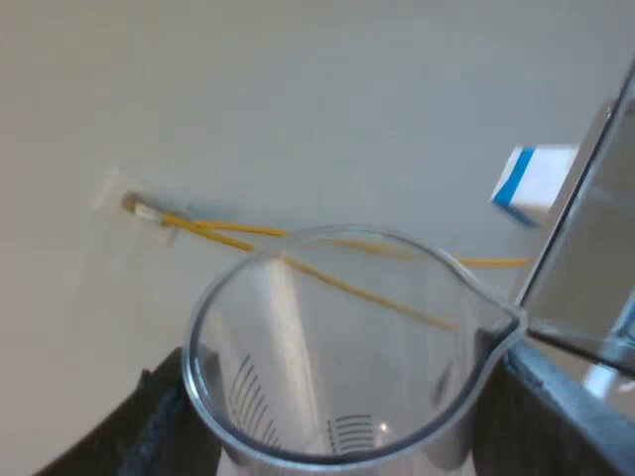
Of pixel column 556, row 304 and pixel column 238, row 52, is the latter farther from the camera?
yes
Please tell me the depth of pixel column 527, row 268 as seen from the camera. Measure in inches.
10
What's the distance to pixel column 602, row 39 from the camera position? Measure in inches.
33
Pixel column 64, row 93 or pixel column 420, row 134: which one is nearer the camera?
pixel column 64, row 93
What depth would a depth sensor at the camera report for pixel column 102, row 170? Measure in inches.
34
